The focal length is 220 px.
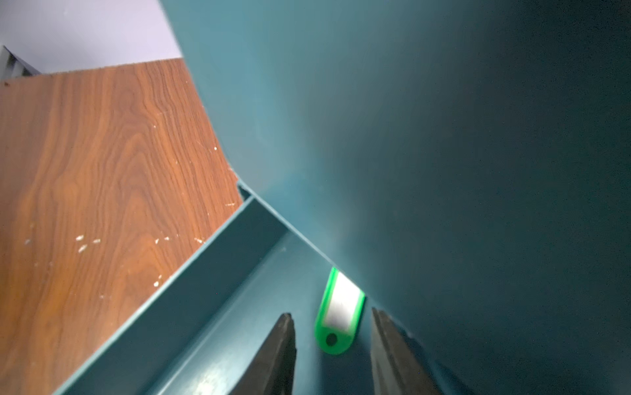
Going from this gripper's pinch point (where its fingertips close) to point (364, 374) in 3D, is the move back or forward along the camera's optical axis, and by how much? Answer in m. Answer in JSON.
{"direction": "forward", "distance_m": 0.058}

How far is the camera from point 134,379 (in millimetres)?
135

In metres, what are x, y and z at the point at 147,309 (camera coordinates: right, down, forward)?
(-0.096, 0.058, 0.124)

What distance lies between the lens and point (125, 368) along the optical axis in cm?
12.7

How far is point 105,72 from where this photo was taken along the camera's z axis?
1.099 ft

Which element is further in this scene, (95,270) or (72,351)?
(95,270)

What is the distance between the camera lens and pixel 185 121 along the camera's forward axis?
12.07 inches

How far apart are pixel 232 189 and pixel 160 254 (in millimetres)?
91

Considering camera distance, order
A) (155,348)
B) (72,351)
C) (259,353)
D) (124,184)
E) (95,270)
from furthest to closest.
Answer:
(124,184) → (95,270) → (72,351) → (155,348) → (259,353)

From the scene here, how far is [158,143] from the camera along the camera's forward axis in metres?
0.282

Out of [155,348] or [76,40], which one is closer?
[155,348]

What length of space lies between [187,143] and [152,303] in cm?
21.7

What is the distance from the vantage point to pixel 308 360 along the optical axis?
0.516 feet

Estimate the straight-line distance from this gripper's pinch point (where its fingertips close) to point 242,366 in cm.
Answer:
10.2

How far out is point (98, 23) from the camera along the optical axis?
31.2cm

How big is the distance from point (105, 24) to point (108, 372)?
421 mm

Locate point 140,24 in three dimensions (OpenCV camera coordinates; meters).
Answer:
(-0.267, -0.242, 0.330)

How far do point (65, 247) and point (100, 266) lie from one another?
1.58 inches

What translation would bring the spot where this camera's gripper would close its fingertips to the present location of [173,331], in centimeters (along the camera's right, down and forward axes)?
(-9.6, 3.1, 5.0)

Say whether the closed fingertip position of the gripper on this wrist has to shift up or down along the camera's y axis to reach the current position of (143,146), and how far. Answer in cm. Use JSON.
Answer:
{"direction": "up", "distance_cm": 11.0}

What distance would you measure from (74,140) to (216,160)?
16.9cm

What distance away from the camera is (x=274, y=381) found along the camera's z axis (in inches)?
2.82

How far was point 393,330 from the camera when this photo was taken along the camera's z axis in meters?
0.077

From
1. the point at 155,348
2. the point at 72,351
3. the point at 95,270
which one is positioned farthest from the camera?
the point at 95,270

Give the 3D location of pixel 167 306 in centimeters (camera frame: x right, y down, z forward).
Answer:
(-9.2, 6.1, 13.3)

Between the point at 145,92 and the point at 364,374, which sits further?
the point at 145,92

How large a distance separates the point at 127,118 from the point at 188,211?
0.560 feet
